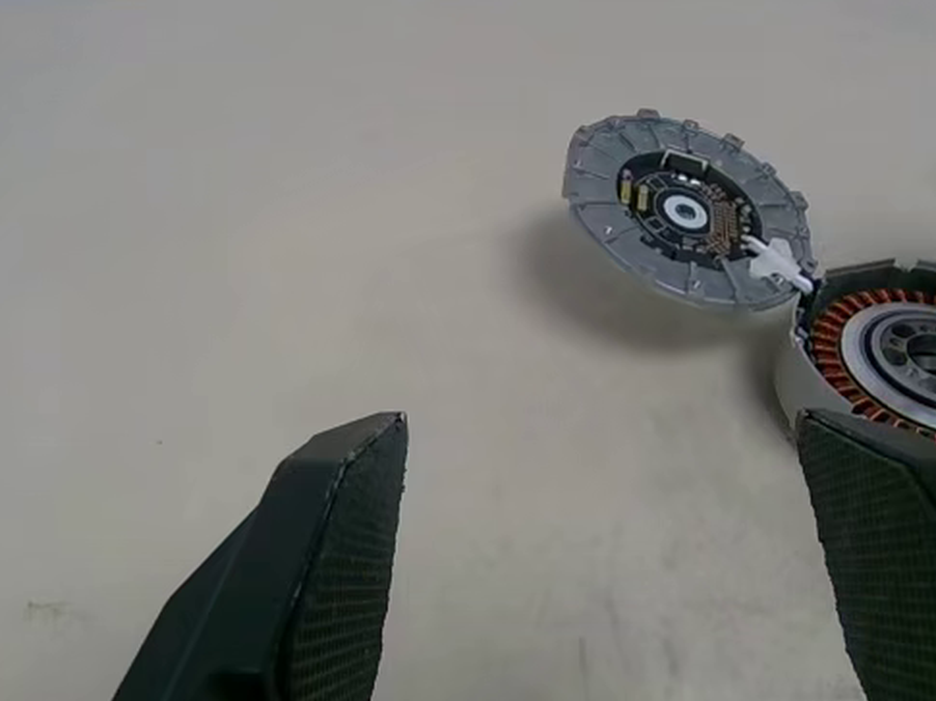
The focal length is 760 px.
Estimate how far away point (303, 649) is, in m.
0.06
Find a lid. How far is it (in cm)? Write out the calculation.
Pixel: (674, 196)
Opposite edges: (568, 165), (813, 259)
Size in pixels = √((813 − 568)² + (259 − 165)²) = 262 px
True size ≈ 8.5 cm
Distance from the camera = focal length × true size / size in pixels = 760 × 8.5 / 262 = 24.7 cm
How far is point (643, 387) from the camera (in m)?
0.24
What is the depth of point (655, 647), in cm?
17.7
